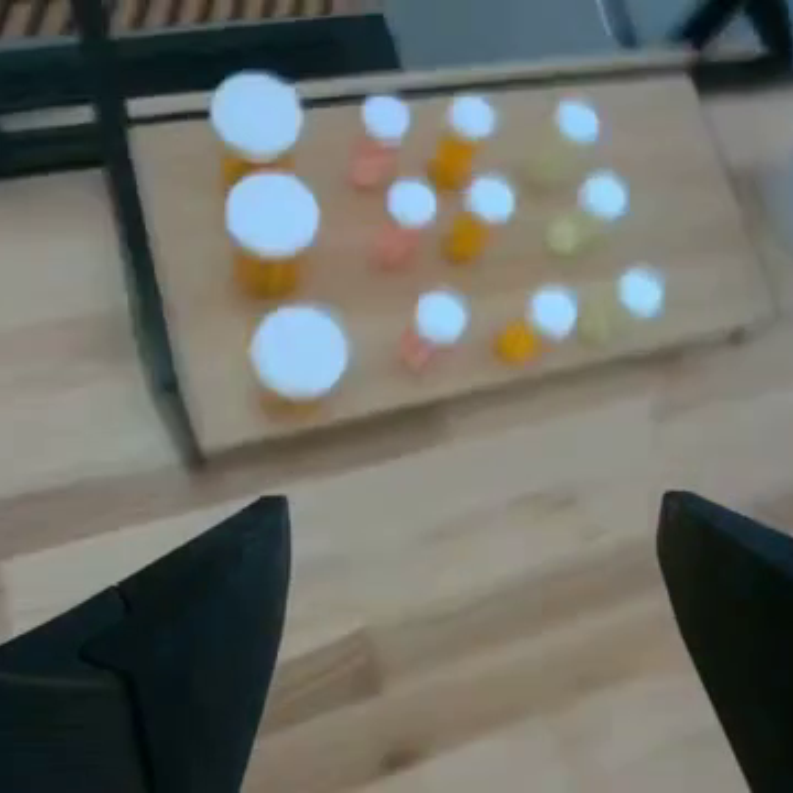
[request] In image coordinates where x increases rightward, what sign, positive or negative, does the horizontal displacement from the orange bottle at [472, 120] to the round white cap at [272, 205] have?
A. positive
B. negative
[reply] B
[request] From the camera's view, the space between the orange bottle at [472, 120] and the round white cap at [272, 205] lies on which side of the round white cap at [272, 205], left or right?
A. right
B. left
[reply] A
